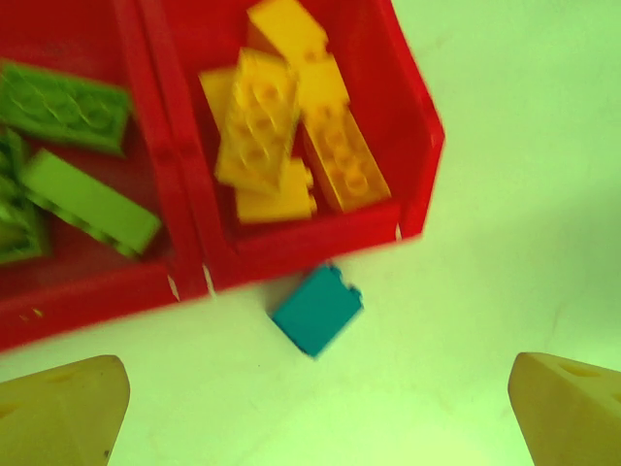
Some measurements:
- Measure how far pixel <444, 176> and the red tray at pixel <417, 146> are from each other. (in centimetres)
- 9.0 cm
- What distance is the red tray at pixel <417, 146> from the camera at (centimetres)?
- 18.8 cm
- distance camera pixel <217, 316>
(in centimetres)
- 21.7 cm
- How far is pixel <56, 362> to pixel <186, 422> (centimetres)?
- 7.4 cm
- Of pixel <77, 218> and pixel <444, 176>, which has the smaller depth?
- pixel <77, 218>
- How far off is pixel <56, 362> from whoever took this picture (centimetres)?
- 19.5 cm
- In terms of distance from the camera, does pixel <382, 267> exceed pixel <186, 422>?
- yes
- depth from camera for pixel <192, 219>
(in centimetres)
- 16.0 cm
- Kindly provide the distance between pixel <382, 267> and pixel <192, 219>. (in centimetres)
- 13.0 cm
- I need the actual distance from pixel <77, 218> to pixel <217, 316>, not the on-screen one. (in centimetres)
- 8.8 cm
